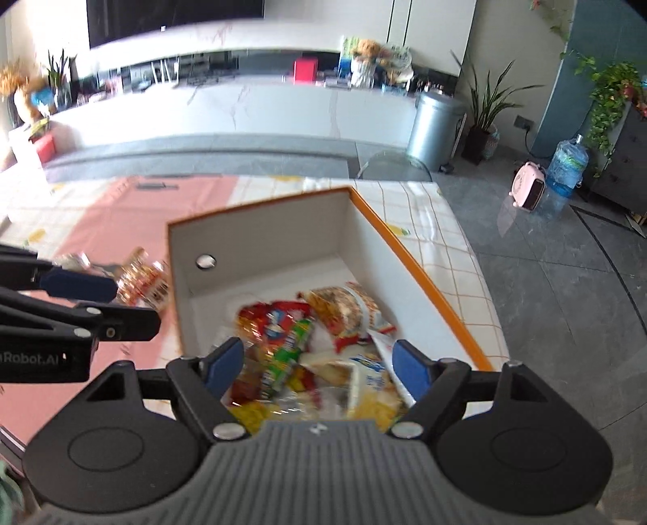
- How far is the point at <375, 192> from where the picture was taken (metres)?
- 0.535 meters
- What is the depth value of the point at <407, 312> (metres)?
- 0.297 meters
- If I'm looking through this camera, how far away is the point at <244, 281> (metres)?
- 0.372 meters
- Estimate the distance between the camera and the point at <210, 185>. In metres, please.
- 0.511 meters
